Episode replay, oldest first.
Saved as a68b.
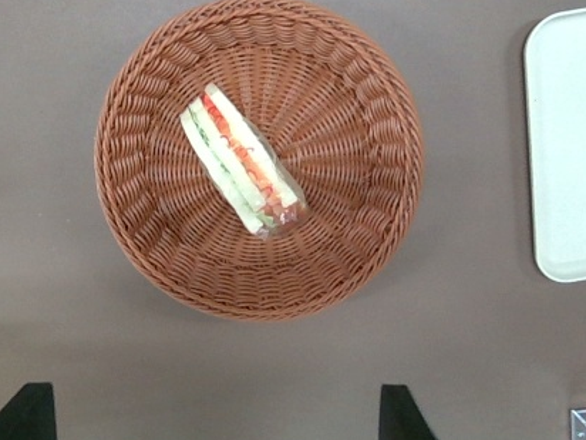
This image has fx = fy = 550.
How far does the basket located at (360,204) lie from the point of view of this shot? About 548 mm
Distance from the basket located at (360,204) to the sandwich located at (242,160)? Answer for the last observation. About 149 mm
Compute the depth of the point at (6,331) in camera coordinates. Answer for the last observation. About 576 mm
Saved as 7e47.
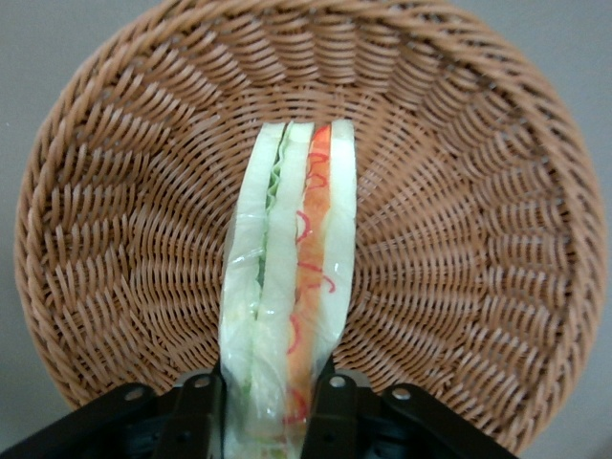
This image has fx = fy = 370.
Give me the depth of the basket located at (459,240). About 216 mm
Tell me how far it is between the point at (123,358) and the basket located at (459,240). About 217 mm
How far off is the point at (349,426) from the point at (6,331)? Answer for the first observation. About 390 mm
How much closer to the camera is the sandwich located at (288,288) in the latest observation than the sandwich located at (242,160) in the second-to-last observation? 314 mm
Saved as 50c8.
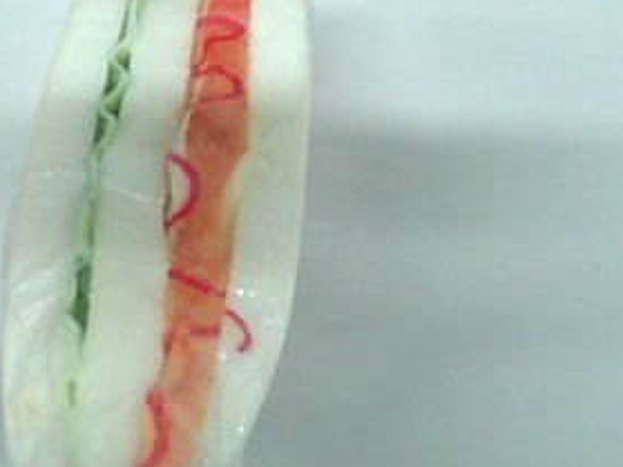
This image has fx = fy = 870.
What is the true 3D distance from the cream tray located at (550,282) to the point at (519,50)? About 76 mm
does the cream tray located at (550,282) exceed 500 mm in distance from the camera No
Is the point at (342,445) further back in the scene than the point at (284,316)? Yes
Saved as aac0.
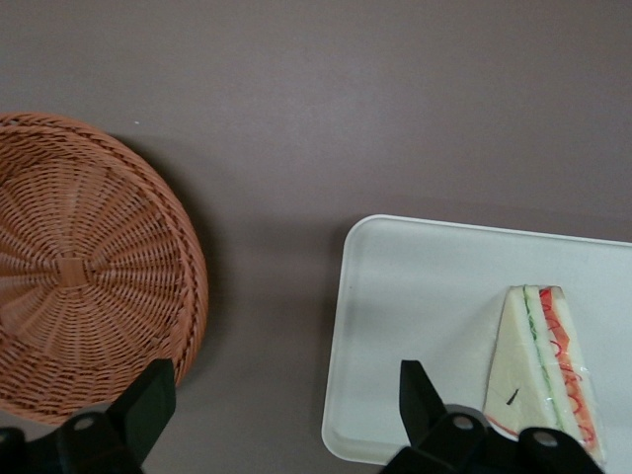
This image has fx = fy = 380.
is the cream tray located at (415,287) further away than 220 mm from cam Yes
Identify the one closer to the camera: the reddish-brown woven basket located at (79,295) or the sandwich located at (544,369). The sandwich
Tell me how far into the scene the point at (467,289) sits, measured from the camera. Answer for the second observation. About 223 mm
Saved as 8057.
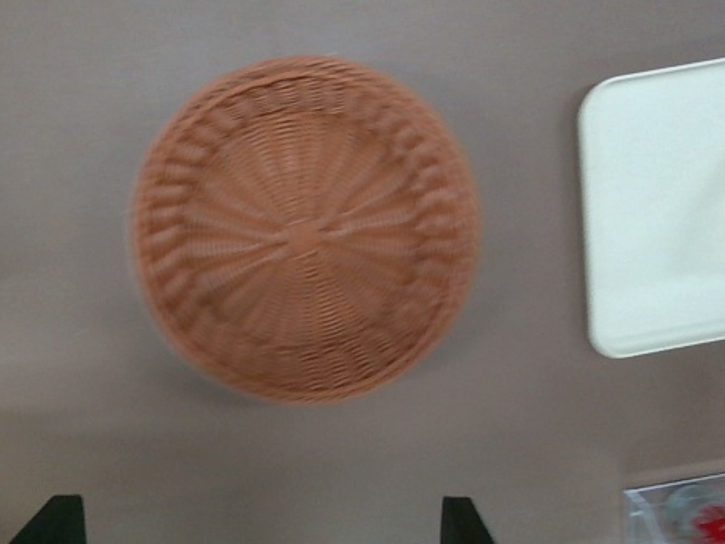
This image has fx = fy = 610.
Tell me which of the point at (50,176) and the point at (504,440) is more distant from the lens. The point at (504,440)
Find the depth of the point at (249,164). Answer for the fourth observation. About 364 mm
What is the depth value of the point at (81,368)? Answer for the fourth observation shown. About 407 mm
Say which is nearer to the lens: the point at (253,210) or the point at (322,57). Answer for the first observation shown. The point at (253,210)
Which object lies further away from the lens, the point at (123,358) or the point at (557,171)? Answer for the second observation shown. The point at (123,358)
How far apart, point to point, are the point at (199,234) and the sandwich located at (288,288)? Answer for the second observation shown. About 108 mm
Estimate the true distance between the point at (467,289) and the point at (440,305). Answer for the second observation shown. About 19 mm
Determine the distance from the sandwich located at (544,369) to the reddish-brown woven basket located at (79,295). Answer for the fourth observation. About 440 mm
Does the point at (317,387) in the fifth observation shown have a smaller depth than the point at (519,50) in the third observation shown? No
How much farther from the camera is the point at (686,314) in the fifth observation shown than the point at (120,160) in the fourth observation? 318 mm
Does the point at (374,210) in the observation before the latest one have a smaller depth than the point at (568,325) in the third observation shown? No
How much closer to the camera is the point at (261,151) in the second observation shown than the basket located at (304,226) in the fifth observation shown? 389 mm
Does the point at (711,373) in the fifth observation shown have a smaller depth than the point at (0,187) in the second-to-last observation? No
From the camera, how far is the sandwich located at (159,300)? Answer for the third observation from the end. About 137 mm
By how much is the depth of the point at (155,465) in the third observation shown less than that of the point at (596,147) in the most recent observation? 455 mm
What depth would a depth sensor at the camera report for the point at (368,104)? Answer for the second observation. About 203 mm
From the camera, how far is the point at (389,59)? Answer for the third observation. About 264 mm
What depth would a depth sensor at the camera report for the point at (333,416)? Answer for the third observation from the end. About 294 mm
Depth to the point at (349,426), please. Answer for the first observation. About 623 mm
